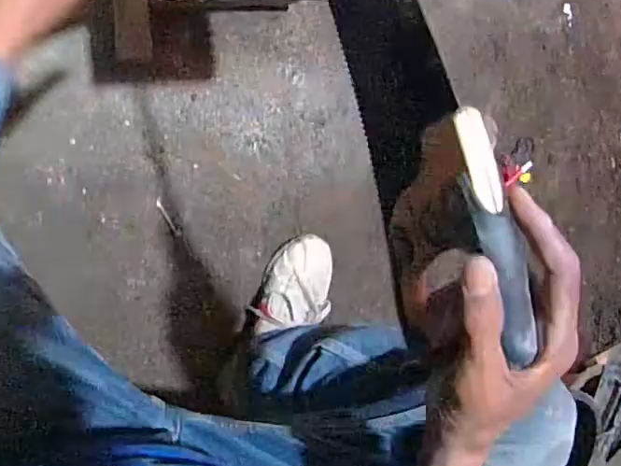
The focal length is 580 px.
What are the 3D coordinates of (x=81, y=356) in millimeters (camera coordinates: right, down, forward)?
(-189, 108, 456)

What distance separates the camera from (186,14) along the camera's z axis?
68.3 centimetres

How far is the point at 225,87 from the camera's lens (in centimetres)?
74.3

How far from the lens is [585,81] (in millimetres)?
1089

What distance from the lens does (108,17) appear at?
0.635 metres

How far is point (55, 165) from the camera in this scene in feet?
2.163

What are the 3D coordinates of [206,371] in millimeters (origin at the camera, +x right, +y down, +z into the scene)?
(-138, 192, 780)

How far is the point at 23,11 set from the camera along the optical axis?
288 mm

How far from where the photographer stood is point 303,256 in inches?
30.43

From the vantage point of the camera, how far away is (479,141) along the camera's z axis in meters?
0.274

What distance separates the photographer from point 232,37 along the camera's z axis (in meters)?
0.734
